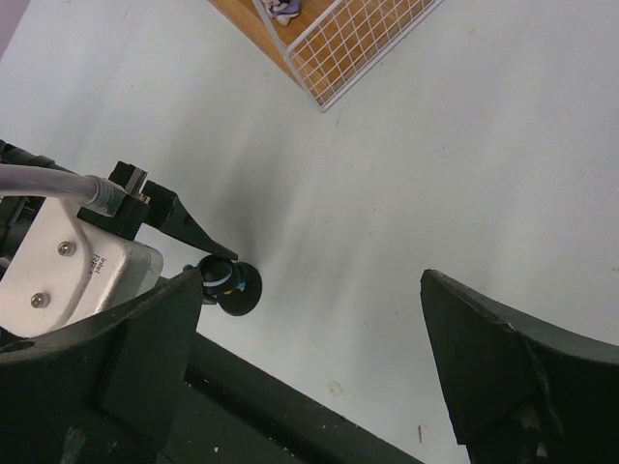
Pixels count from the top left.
For this image, determine the depth of the point at (389,313).
~28.1 centimeters
Which of the point at (369,150) and the point at (136,402) is at the greater distance from the camera?
the point at (369,150)
From where the camera stands, is the point at (275,297) or the point at (462,438) closer?
the point at (462,438)
